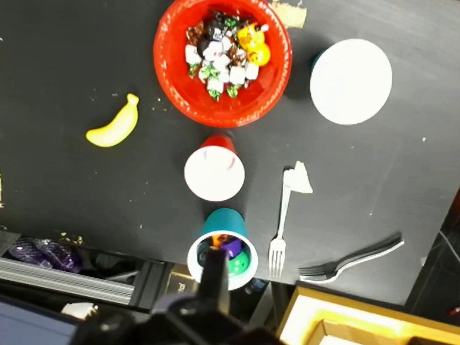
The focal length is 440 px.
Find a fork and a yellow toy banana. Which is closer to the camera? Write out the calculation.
Fork: at (313, 274), depth ≈ 77.5 cm
Yellow toy banana: at (107, 135), depth ≈ 62.2 cm
Compare the depths: 62.2 < 77.5
Answer: yellow toy banana
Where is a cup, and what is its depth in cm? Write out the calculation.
Location: (215, 173)
Edge pixels: (186, 183), (238, 158)
Size in the image = √((238 − 186)² + (183 − 158)²) = 58 px
Real size ≈ 7.8 cm
Depth = focal length × real size ÷ size in the image = 440 × 7.8 ÷ 58 = 59.2 cm
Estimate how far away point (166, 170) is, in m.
0.676
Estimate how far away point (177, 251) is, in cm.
73.8
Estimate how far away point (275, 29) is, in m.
0.557
